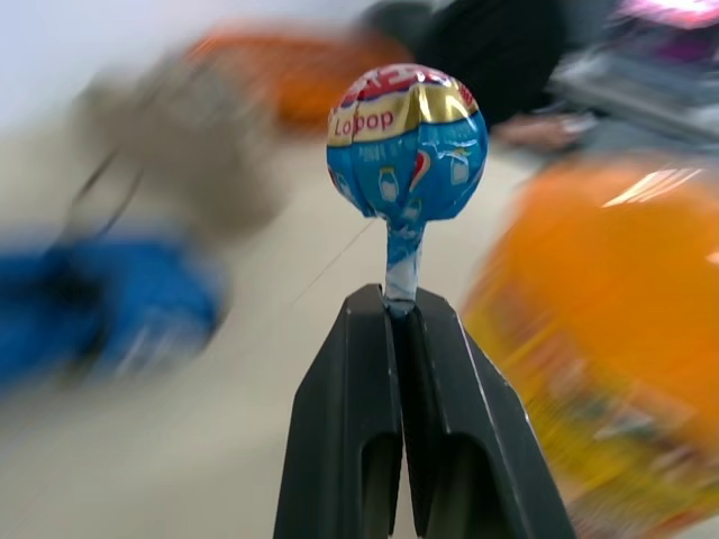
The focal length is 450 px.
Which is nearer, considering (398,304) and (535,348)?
(398,304)

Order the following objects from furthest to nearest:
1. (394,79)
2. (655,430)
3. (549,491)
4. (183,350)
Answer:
1. (183,350)
2. (655,430)
3. (394,79)
4. (549,491)

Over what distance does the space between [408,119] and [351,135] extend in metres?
0.012

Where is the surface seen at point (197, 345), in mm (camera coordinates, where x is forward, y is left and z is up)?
(308, 113, -52)

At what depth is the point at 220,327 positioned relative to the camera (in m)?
0.328

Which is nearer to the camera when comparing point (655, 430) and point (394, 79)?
point (394, 79)

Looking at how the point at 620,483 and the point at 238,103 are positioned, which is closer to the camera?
the point at 620,483

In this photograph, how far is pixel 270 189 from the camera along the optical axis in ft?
1.328

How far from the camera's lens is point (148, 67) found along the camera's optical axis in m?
0.522

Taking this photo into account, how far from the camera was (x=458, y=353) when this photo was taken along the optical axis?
0.071 metres

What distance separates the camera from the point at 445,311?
3.25 inches

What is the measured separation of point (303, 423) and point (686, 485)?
163mm

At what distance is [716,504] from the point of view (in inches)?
6.04

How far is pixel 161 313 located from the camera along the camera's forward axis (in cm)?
27.9

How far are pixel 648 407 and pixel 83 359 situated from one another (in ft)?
0.967

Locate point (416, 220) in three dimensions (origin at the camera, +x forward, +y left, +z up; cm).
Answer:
(8.3, -1.1, 1.0)

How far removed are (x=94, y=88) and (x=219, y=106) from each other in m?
0.194

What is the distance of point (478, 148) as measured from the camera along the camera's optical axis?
0.274 ft

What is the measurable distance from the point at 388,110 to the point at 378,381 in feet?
0.163

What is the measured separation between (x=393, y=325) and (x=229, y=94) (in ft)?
1.201

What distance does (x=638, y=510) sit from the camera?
0.558 ft

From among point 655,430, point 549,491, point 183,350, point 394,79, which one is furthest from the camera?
point 183,350

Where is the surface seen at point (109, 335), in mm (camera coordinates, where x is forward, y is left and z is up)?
(261, 149, -38)
